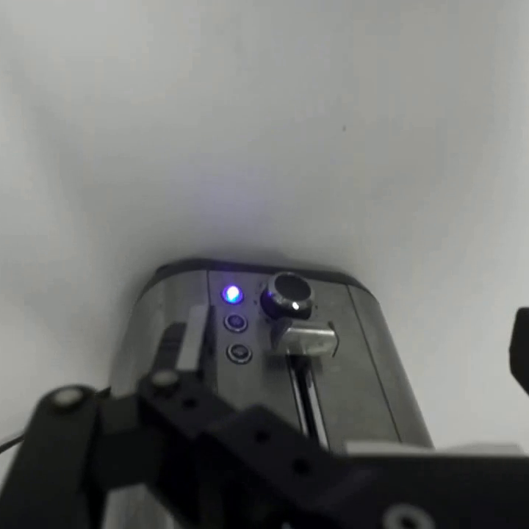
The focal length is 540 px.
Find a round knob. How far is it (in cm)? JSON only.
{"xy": [286, 300], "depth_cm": 27.2}
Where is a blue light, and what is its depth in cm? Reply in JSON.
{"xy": [231, 292], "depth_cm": 28.7}
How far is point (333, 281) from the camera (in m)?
0.326
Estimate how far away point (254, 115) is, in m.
0.266
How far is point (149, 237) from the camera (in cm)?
30.3
